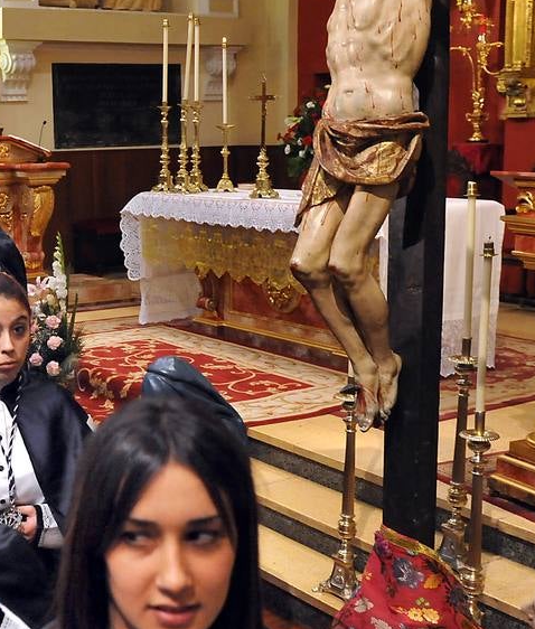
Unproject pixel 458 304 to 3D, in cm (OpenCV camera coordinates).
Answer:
(108, -5, 605)

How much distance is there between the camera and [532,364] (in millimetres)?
6631

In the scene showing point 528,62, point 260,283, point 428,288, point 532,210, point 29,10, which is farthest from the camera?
point 29,10

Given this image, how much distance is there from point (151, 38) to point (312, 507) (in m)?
7.71

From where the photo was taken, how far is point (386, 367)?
11.2 ft

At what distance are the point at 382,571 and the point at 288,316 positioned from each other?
424 centimetres

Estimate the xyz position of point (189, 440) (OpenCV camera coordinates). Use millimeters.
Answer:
(-82, 133, 1115)

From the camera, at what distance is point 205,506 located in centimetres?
111

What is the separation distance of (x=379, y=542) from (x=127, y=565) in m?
2.00

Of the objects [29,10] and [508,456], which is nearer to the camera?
[508,456]

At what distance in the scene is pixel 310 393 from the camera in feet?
19.8

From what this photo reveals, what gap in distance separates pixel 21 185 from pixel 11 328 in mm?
5149

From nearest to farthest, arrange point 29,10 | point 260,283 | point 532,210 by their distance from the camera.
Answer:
point 532,210 → point 260,283 → point 29,10

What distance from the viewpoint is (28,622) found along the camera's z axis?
1.81 meters

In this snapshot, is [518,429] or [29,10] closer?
[518,429]

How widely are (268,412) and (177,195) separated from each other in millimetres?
2394

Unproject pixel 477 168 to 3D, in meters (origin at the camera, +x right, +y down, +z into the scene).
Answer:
(1.77, -1.24, 9.02)

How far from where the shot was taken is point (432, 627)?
2857 mm

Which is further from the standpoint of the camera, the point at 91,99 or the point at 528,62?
the point at 91,99

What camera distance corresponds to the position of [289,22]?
11479 mm

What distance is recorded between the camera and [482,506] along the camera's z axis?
410cm

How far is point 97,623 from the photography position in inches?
45.3

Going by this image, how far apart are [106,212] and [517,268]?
14.7 feet
